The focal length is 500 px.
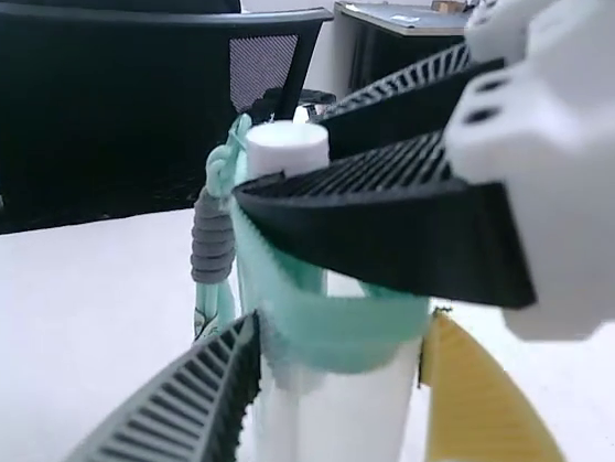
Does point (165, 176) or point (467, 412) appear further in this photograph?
point (165, 176)

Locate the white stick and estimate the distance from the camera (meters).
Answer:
(287, 147), 0.123 meters

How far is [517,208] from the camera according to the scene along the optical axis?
0.078 meters

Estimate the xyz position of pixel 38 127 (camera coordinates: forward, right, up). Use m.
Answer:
(0.621, -0.341, 0.131)

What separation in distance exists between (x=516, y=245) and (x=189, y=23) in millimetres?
623

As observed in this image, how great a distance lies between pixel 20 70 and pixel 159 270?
31.9cm

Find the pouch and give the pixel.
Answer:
(325, 334)

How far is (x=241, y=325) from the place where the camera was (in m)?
0.126

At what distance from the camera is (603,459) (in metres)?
0.300

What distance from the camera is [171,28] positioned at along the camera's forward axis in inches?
24.08

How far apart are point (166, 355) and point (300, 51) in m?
0.511

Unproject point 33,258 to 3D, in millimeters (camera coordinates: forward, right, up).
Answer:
(448, -250, -25)

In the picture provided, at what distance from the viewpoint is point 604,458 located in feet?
0.988

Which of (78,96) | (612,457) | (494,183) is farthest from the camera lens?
(78,96)

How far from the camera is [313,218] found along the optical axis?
10.0 centimetres

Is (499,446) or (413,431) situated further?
(413,431)

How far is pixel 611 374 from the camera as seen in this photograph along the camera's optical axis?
35.8 centimetres

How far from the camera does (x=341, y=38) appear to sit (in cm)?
246.1

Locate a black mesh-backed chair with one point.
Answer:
(105, 75)

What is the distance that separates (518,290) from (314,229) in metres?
0.039
